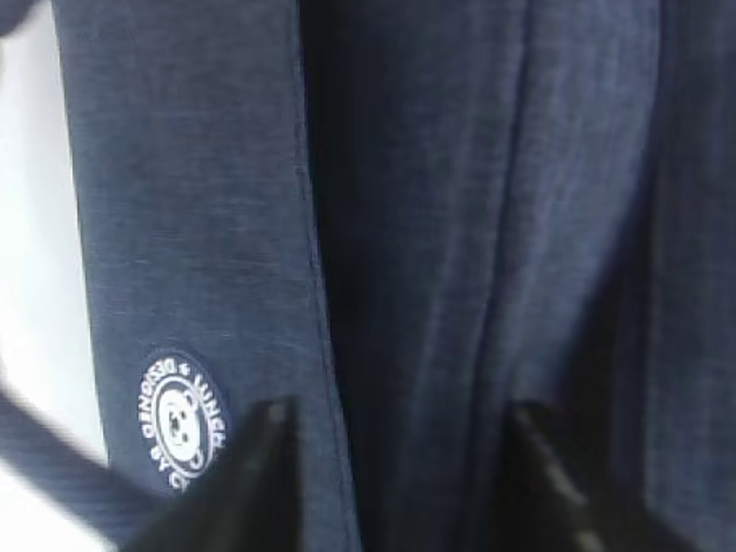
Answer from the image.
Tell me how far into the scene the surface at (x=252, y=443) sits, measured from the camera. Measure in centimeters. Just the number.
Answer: 10.1
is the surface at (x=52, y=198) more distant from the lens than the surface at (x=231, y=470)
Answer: yes
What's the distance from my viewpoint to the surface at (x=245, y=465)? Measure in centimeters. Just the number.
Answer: 9.5
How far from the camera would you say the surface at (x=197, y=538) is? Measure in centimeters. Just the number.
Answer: 8.1
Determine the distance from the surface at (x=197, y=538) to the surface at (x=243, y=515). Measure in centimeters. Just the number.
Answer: 0.6
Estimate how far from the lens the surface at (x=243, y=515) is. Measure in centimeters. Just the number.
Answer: 8.6
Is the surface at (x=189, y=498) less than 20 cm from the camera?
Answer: yes
